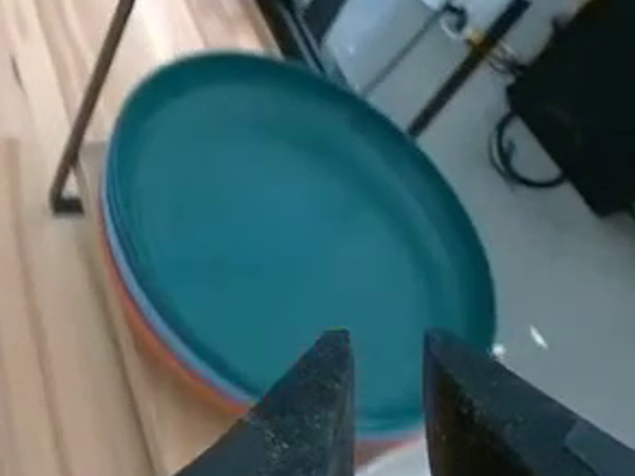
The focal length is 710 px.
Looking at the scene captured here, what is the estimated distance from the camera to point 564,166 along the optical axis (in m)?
2.24

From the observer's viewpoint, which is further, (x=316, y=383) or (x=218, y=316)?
(x=218, y=316)

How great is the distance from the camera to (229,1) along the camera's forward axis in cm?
55.1

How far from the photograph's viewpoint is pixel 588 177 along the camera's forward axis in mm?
2212

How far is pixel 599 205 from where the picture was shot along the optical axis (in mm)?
2231

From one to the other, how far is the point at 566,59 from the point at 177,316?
2.14m

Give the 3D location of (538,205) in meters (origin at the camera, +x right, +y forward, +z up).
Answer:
(0.674, 2.147, 0.100)

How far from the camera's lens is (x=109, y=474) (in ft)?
0.99

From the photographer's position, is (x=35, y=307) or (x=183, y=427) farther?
(x=35, y=307)

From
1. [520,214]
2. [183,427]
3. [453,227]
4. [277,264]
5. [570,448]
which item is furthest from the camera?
[520,214]

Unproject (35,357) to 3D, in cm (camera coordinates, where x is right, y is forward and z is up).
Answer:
(-12.4, 31.4, -5.3)

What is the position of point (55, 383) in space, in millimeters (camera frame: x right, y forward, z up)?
(-115, 312, -64)

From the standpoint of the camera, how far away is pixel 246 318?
287 millimetres

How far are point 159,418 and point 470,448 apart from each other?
21.5 centimetres

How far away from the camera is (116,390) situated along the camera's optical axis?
1.061 feet

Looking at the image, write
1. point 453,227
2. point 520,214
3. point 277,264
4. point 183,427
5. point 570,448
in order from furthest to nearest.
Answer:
1. point 520,214
2. point 453,227
3. point 277,264
4. point 183,427
5. point 570,448

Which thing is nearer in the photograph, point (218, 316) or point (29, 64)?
point (218, 316)

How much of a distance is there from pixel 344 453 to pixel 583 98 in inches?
89.14

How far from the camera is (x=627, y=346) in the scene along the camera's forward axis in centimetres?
194.5

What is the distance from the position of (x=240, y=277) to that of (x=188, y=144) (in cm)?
6.4

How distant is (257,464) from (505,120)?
2357 mm

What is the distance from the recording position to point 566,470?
0.06 meters

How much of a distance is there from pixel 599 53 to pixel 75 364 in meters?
2.09
